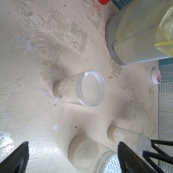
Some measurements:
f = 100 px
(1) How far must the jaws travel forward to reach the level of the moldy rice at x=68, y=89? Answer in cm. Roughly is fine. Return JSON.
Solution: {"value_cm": 11}
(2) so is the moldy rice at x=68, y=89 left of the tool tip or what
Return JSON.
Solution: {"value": true}
